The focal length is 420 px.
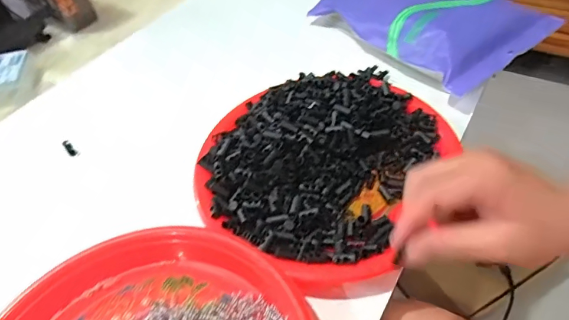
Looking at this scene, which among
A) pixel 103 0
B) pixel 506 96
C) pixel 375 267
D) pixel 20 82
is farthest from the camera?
pixel 506 96

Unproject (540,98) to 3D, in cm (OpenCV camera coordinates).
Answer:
(79.6, -19.2, 125.7)

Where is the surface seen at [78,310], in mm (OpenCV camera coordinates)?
(-169, 124, 369)

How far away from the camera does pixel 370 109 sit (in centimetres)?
43.5

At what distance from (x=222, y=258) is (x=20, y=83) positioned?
45.9 centimetres

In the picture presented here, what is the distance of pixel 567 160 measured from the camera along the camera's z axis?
1.319 metres

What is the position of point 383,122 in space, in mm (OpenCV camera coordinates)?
(102, -39, 430)

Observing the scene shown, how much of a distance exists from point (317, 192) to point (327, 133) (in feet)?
0.204

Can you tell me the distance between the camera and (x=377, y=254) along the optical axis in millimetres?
346

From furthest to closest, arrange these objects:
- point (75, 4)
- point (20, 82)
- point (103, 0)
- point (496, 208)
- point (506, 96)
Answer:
1. point (506, 96)
2. point (103, 0)
3. point (75, 4)
4. point (20, 82)
5. point (496, 208)

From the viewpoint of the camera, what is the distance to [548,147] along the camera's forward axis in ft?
4.337

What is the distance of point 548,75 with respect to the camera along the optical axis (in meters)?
1.214

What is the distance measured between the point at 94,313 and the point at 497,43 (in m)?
0.511

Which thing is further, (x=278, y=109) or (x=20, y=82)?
(x=20, y=82)

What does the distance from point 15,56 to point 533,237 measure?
2.301ft

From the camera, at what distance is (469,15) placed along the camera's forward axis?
0.507m

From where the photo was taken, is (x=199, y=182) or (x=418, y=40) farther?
(x=418, y=40)

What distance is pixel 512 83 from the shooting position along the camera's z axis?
1.264m

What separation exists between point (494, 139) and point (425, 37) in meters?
1.020

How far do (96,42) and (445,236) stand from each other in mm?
684

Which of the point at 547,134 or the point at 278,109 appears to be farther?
the point at 547,134

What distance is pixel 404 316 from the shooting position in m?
0.363

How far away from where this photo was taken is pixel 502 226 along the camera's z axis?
240 mm
